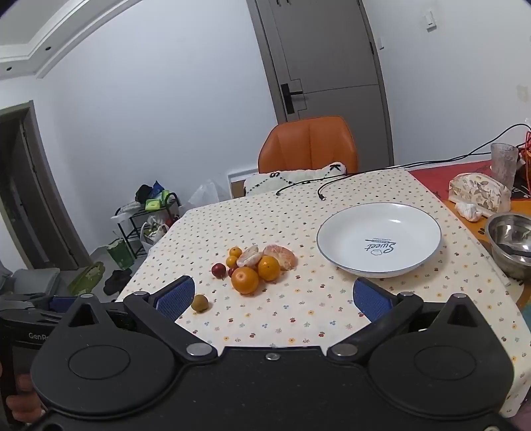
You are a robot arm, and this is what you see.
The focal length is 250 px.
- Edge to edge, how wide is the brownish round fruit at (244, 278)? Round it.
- 4 cm
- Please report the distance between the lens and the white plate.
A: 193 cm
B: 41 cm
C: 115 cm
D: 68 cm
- B
